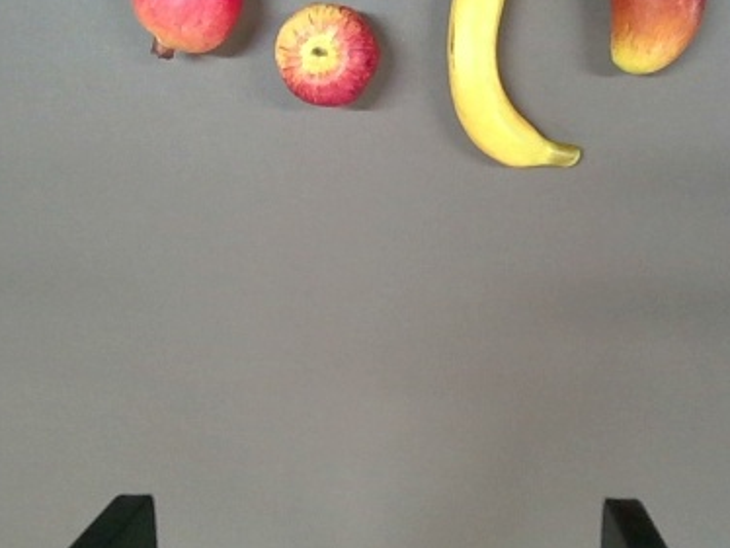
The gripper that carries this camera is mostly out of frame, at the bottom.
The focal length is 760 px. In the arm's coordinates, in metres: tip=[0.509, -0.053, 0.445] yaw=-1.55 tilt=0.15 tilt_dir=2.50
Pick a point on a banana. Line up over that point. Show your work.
Banana: at (483, 39)
Going straight down, the gripper lands at: (464, 214)
Error right in the picture ≈ 0.016 m
Error up in the picture ≈ 0.133 m
Picture right, in the arm's axes = (cos(yaw), sin(yaw)) = (cos(-1.55), sin(-1.55)) = (0.021, -1.000)
Picture up, in the arm's axes = (-sin(yaw), cos(yaw)) = (1.000, 0.021)
Move = error right × picture right + error up × picture up = 0.016 × (0.021, -1.000) + 0.133 × (1.000, 0.021) = (0.133, -0.013) m
Target = tip + move = (0.509, -0.053) + (0.133, -0.013) = (0.642, -0.066) m
Length of the move = √(0.133² + (-0.013)²) = 0.134 m
Lined up before the move (within 0.02 m)? 0.134 ≥ 0.02, so no
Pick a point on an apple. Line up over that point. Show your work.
Apple: at (324, 55)
Going straight down, the gripper lands at: (464, 214)
Error right in the picture ≈ -0.093 m
Error up in the picture ≈ 0.123 m
Picture right, in the arm's axes = (cos(yaw), sin(yaw)) = (cos(-1.55), sin(-1.55)) = (0.021, -1.000)
Picture up, in the arm's axes = (-sin(yaw), cos(yaw)) = (1.000, 0.021)
Move = error right × picture right + error up × picture up = -0.093 × (0.021, -1.000) + 0.123 × (1.000, 0.021) = (0.121, 0.096) m
Target = tip + move = (0.509, -0.053) + (0.121, 0.096) = (0.630, 0.043) m
Length of the move = √(0.121² + 0.096²) = 0.154 m
Lined up before the move (within 0.02 m)? 0.154 ≥ 0.02, so no
